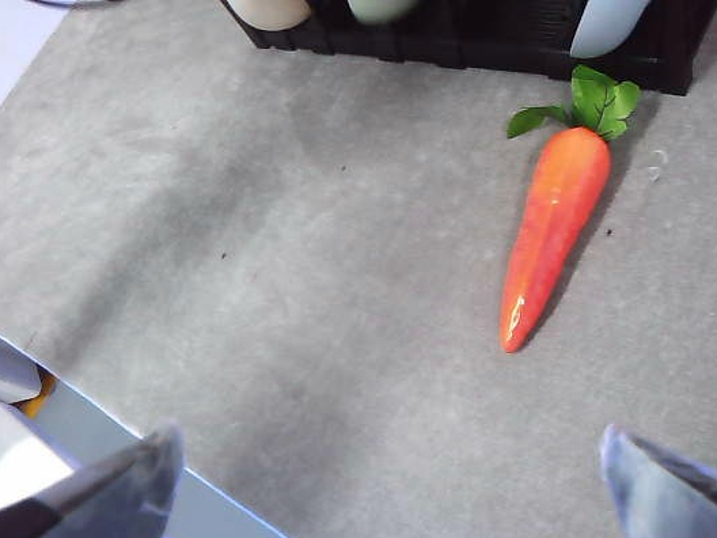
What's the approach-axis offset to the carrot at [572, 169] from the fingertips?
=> 0.257 meters.
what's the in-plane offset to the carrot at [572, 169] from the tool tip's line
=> Right 0.104 meters and up 0.026 meters.
